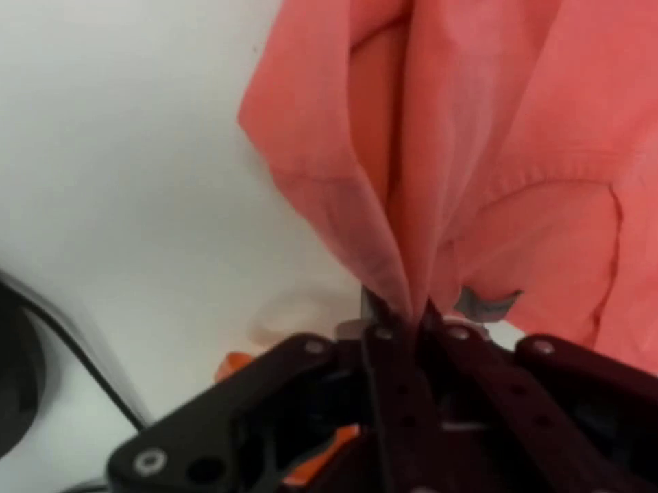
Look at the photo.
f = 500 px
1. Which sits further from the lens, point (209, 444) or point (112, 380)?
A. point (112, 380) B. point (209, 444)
A
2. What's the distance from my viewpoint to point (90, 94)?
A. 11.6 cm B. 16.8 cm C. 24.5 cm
B
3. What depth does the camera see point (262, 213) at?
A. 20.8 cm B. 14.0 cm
A
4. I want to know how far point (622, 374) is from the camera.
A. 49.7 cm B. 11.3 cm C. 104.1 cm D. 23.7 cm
B
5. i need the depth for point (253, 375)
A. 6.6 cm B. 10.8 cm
B
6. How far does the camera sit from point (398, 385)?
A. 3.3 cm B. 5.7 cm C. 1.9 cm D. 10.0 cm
D
